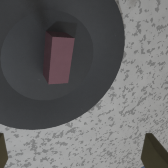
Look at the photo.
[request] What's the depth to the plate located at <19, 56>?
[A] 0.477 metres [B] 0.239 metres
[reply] [B] 0.239 metres
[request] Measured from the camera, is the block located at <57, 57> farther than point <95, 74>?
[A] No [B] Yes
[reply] [A] No
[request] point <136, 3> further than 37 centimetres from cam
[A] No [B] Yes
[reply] [A] No
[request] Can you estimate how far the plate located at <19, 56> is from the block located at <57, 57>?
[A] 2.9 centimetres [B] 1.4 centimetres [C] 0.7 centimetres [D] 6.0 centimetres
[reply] [D] 6.0 centimetres
